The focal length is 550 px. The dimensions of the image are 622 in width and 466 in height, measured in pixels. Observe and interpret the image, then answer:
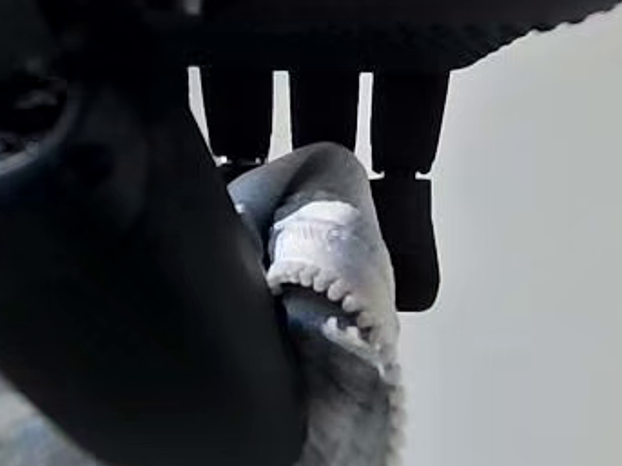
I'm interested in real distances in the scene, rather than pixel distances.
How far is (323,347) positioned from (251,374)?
0.67 inches

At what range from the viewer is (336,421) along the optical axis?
9.4 centimetres

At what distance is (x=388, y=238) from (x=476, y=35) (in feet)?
0.201

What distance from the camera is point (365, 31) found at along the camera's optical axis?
0.250 feet

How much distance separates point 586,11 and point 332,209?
0.048 meters

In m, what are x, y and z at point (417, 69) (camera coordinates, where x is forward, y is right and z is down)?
(0.097, 0.019, -0.029)

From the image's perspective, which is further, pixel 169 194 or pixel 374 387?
pixel 374 387

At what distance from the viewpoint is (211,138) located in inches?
5.01

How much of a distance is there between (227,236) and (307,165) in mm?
46

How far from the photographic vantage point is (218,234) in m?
0.066

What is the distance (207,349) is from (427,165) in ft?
0.290

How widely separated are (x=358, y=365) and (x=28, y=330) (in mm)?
50

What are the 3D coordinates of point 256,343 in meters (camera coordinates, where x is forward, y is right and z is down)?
(0.074, -0.007, 0.015)

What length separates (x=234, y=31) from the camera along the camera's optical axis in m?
0.067

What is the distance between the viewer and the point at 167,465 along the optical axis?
2.99 inches

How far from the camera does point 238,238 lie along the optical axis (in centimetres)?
7.2

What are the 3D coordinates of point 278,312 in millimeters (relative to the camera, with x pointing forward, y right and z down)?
(83, -5, 12)

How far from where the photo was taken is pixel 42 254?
0.054 metres

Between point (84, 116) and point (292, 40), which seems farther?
point (292, 40)

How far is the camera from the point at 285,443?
3.34 inches
